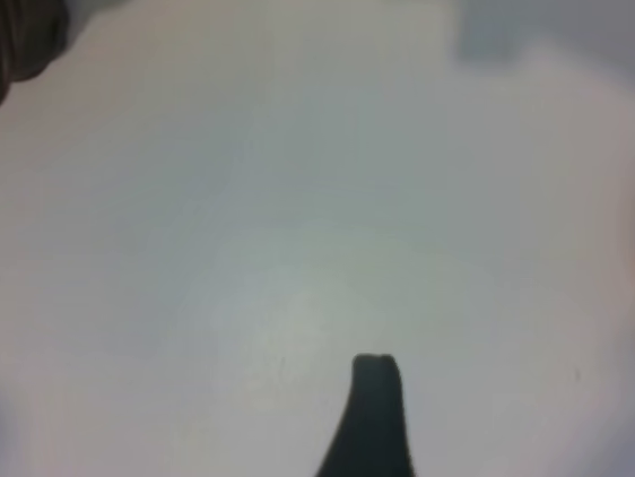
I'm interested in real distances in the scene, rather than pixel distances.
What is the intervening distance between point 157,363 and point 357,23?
0.665ft

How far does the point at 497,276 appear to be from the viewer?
0.29 metres

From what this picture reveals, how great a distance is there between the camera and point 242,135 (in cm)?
29.4

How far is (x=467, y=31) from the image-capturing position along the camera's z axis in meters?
0.28

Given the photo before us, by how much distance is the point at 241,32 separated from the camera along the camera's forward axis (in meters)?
0.29

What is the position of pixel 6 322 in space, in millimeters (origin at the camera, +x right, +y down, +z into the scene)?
(-169, 46, 316)

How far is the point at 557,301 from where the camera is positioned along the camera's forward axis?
11.18 inches

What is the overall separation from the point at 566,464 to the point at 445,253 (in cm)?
11.8

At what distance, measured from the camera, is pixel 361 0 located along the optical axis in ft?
0.92

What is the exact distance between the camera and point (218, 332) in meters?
0.30

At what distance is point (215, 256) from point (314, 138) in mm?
80

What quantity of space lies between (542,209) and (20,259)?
0.886 ft

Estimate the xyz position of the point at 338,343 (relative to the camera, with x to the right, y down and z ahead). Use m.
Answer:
(0.011, 0.053, 0.298)

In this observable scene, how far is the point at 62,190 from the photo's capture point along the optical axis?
30.7 centimetres

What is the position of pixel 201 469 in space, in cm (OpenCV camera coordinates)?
(-6.1, 12.2, 31.3)

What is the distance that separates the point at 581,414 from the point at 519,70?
6.62 inches

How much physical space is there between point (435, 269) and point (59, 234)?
0.20 meters

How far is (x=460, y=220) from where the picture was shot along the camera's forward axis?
286 mm
